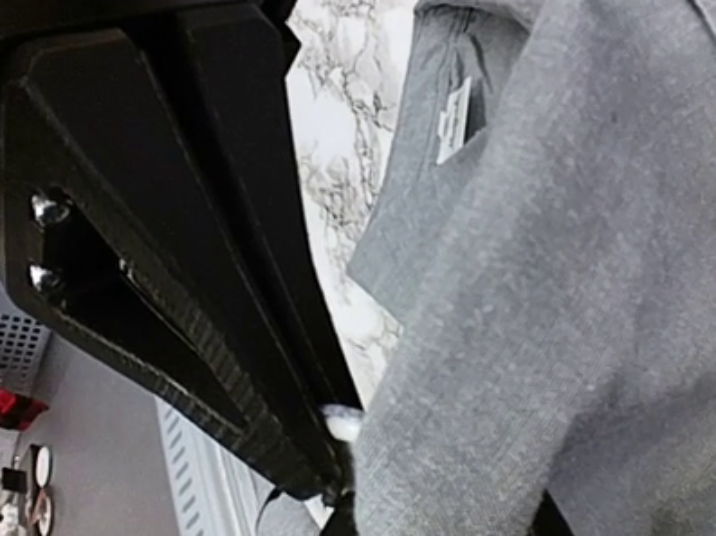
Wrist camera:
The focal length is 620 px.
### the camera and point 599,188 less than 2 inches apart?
No

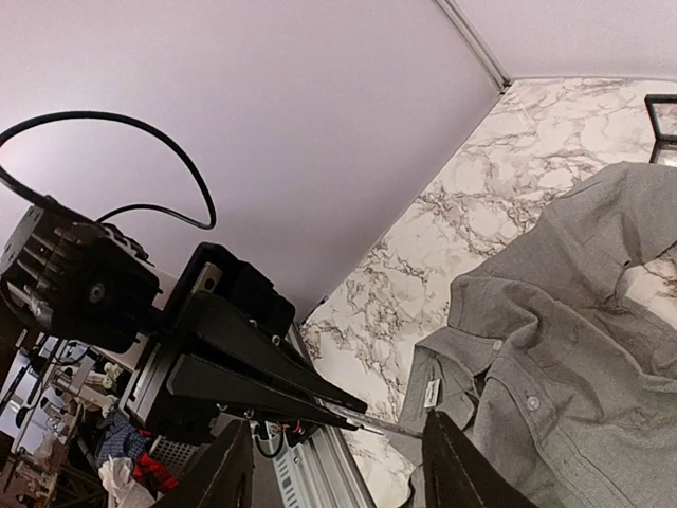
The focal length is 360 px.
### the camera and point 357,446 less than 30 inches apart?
Yes

